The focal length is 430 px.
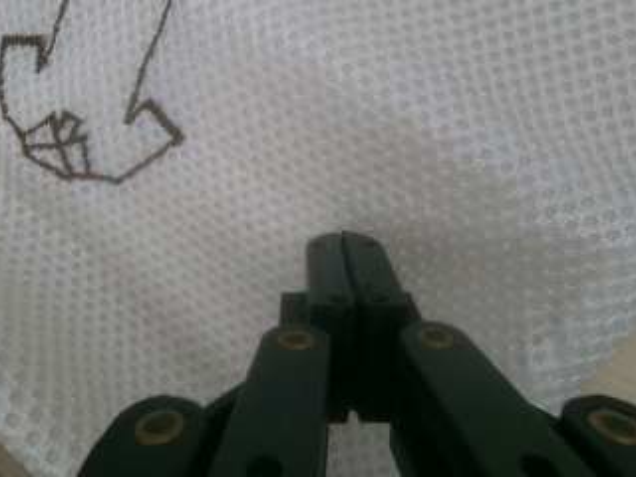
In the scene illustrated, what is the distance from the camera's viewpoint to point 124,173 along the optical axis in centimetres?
12.3

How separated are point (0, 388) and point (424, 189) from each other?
0.361 ft

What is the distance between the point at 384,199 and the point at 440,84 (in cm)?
3.1

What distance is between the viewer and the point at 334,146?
0.374 feet

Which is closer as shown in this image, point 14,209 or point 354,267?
point 354,267

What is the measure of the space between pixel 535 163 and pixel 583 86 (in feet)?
0.066

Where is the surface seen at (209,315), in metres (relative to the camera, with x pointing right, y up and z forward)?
(-0.030, -0.021, 0.118)

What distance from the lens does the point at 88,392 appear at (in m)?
0.105

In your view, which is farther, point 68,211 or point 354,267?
point 68,211

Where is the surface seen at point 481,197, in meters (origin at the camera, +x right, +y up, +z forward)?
(0.040, 0.010, 0.106)

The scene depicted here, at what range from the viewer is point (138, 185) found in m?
0.123

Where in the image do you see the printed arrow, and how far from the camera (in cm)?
[82,130], 12.3 cm

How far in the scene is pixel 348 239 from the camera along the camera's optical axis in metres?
0.100

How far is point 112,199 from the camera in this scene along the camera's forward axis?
12.4 cm

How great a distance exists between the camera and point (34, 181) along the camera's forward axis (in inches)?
4.94

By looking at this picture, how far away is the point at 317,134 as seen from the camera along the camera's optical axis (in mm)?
114

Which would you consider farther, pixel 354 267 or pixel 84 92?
pixel 84 92

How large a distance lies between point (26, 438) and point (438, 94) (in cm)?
12.4
